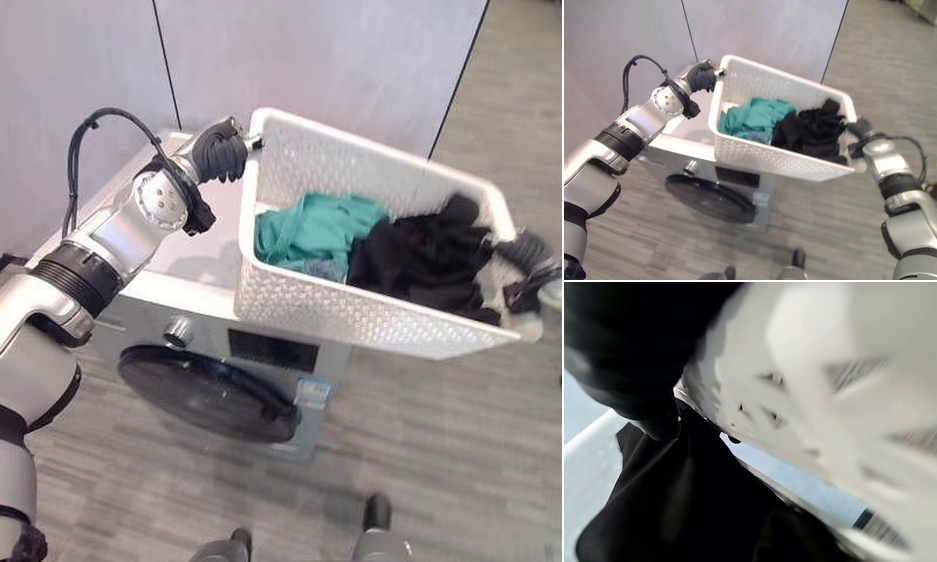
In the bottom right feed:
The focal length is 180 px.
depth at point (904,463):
51 mm.
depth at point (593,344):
53 mm.
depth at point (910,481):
52 mm.
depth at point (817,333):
47 mm.
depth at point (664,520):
83 mm.
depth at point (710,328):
64 mm.
